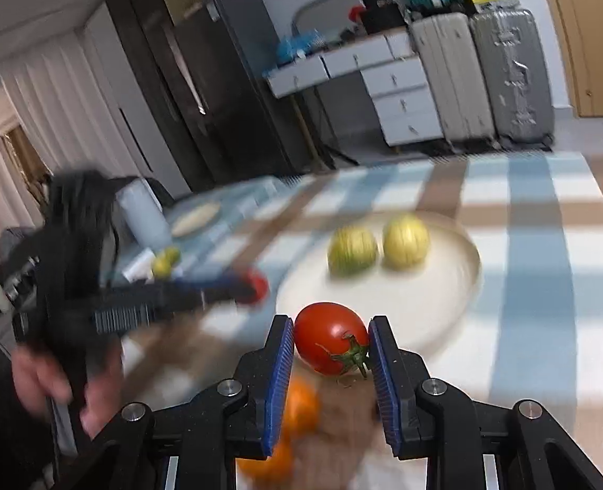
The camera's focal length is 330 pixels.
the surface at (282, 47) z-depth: 209.7 centimetres
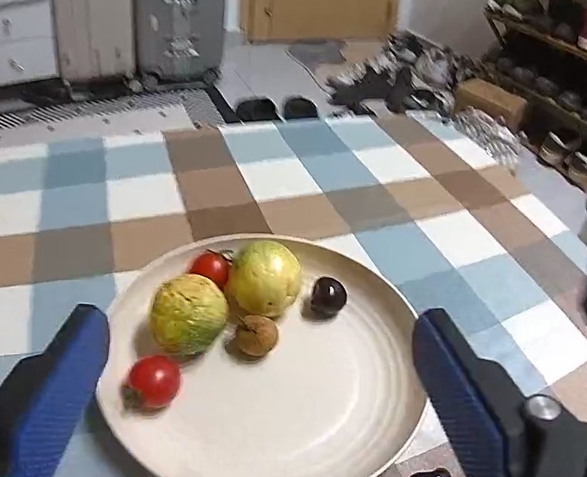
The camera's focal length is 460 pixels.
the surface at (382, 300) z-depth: 35.0 centimetres
